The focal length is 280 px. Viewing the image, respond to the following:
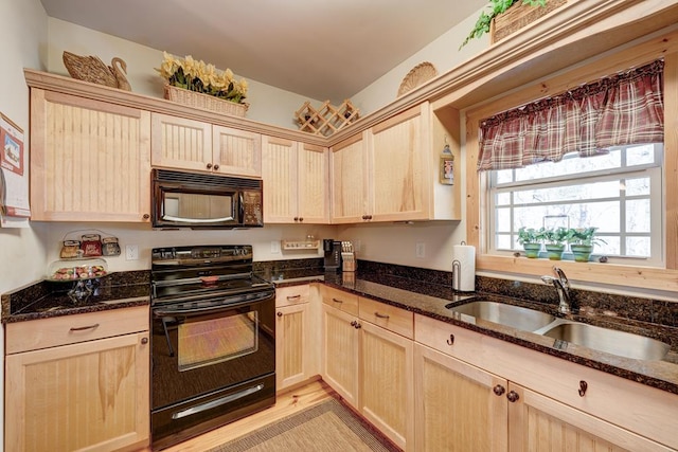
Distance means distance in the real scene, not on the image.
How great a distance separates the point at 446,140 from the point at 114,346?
2294 mm

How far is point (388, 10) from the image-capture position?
181cm

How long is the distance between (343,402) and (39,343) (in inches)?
71.2

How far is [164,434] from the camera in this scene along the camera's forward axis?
5.49 feet

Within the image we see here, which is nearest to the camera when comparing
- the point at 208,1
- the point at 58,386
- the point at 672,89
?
the point at 672,89

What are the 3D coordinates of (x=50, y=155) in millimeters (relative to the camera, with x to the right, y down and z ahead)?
(-1645, -404, 1616)

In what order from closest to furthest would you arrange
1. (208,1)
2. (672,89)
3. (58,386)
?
(672,89)
(58,386)
(208,1)

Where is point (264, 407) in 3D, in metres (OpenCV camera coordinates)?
(-0.53, 1.30, 2.03)

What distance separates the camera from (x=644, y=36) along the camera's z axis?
1.19m

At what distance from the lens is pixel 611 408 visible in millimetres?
859

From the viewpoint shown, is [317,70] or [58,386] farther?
[317,70]

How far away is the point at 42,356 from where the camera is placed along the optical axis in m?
1.41

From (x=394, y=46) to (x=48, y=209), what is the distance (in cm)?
250

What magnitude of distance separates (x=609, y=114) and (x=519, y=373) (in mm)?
1214

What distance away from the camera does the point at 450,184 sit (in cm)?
184

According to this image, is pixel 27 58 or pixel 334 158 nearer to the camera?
pixel 27 58

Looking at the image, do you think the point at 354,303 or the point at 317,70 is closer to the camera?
the point at 354,303

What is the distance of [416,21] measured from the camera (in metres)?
1.92

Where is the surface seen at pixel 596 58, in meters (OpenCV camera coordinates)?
(1.20, -0.78, 1.32)

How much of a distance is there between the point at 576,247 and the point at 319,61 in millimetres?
2218

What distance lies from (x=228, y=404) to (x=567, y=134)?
99.9 inches

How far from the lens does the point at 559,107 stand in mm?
1462

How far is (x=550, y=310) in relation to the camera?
139cm
